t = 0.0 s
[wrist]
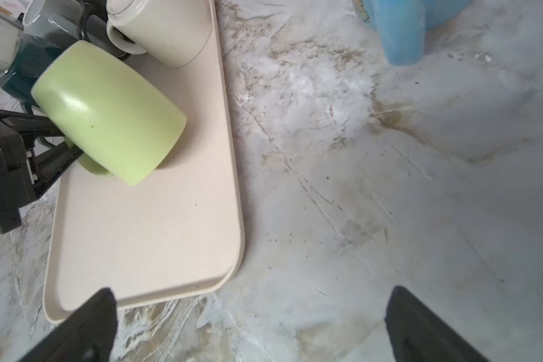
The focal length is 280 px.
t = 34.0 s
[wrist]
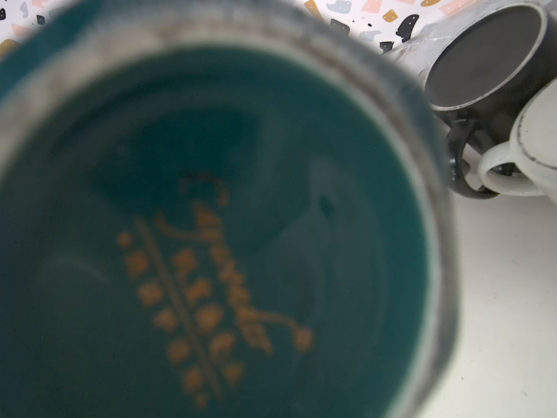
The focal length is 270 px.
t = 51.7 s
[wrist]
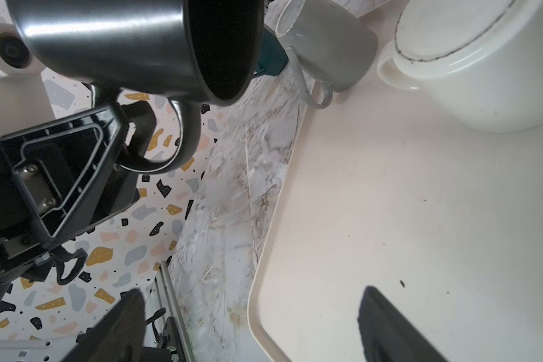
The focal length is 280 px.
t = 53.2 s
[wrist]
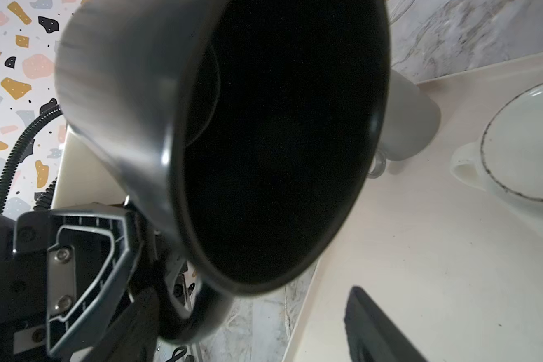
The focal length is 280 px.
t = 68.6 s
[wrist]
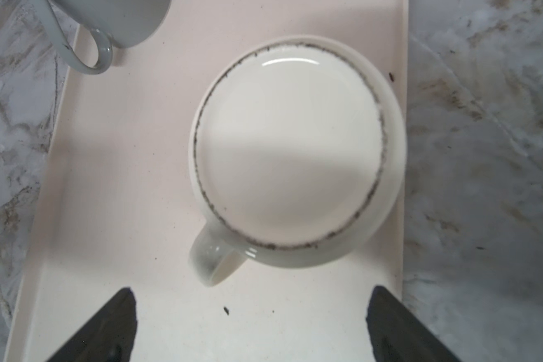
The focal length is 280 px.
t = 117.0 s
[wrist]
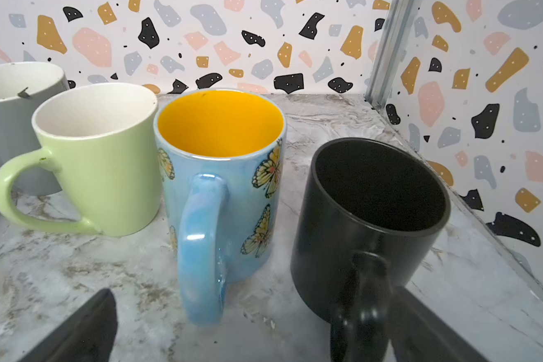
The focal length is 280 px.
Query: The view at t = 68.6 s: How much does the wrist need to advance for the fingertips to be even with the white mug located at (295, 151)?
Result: 23 millimetres.
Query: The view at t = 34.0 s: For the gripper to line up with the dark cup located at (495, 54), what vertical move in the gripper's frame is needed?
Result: Up: 88 millimetres.
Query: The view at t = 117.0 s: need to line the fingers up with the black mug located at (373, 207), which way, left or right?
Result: Right.
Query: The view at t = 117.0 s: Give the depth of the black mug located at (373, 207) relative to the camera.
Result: 220 millimetres.
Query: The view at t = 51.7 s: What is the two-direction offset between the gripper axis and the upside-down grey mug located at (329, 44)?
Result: Right: 81 millimetres, up: 44 millimetres.
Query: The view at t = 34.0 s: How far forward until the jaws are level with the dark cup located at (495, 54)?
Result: 150 millimetres.
